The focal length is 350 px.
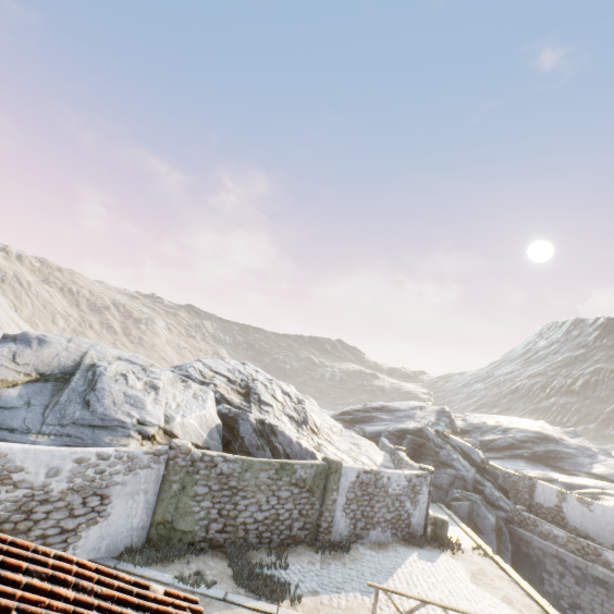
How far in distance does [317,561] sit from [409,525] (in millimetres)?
5965

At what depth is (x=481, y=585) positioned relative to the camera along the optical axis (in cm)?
1310

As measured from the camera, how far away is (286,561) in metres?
11.6

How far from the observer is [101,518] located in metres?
9.44

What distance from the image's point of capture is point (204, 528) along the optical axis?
11159 mm

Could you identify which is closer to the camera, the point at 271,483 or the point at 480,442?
the point at 271,483

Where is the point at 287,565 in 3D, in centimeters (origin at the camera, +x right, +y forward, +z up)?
(-65, 1121, -858)

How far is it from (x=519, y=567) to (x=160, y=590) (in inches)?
1009

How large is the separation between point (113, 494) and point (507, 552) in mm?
22927

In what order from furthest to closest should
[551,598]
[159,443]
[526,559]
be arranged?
[526,559] > [551,598] > [159,443]

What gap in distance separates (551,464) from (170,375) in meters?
33.1

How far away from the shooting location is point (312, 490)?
13454mm

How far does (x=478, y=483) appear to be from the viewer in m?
24.4

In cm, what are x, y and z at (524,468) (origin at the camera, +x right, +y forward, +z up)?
(1750, 2862, -1327)

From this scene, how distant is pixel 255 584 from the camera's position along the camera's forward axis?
9.52 m

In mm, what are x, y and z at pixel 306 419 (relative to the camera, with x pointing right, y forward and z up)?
(-89, 22254, -7398)

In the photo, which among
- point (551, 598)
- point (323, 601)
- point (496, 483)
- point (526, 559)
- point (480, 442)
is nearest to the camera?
point (323, 601)

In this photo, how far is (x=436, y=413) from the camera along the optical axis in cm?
3388

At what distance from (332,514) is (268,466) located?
3573 millimetres

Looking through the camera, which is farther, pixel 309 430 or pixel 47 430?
pixel 309 430

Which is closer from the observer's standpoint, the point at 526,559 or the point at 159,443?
the point at 159,443

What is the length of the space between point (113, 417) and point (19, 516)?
12.0 feet

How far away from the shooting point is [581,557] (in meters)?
18.9
